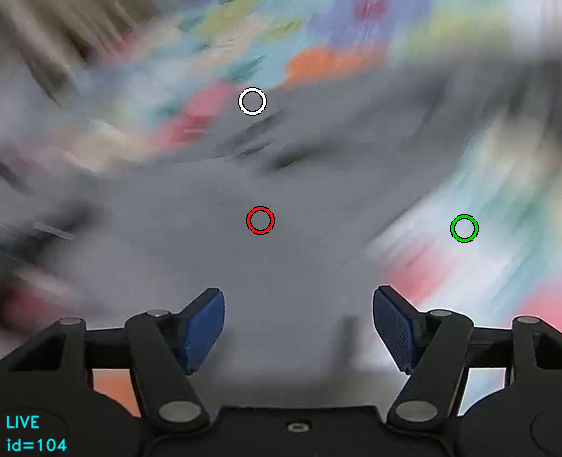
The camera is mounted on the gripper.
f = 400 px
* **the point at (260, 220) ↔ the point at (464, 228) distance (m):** 0.144
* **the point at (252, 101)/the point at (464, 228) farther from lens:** point at (252, 101)
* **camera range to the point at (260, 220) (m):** 0.293
